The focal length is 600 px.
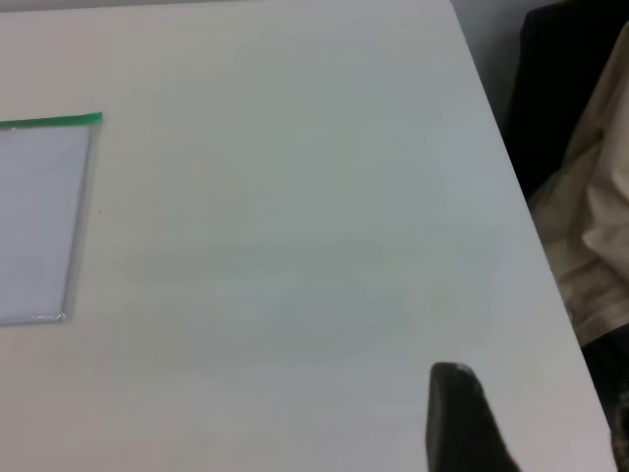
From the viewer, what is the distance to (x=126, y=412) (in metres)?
0.466

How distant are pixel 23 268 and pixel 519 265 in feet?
1.451

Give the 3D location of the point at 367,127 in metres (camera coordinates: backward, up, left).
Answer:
(-0.633, 0.120, -0.061)

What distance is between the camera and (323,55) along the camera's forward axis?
692 mm

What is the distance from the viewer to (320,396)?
1.557ft

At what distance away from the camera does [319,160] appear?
23.90 inches

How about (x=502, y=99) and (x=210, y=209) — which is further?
(x=502, y=99)

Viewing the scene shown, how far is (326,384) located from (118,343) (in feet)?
0.574

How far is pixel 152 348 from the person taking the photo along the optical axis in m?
0.495

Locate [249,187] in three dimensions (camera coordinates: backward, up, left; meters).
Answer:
(-0.587, 0.053, 0.059)

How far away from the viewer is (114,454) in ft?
1.475

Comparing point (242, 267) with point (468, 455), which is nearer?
point (468, 455)

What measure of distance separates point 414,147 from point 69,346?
1.236 feet

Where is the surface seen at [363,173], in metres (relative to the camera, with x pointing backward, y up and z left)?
(-0.598, 0.068, -0.054)

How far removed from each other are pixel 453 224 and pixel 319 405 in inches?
8.49

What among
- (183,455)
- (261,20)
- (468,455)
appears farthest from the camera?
(261,20)

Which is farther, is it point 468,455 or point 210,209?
point 210,209

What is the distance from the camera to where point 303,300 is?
1.708ft

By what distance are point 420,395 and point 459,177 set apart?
23.1 centimetres

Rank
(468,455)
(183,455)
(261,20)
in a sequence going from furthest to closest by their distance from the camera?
(261,20) → (183,455) → (468,455)

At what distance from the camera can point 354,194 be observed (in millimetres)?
584

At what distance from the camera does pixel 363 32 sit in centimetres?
71.5

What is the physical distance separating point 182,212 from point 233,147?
0.094 meters
